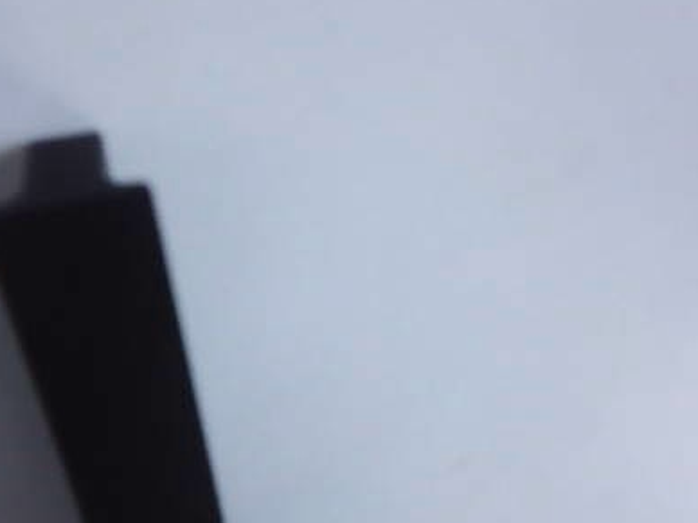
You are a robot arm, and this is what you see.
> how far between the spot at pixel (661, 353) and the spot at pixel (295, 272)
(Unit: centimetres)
5.1 cm
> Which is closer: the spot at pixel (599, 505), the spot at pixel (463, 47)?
the spot at pixel (463, 47)
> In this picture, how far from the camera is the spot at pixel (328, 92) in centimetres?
8.1 cm
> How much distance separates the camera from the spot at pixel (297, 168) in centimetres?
8.4 cm
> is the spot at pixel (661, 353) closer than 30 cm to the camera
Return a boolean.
true
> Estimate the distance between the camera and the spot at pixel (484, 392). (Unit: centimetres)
10.4 cm
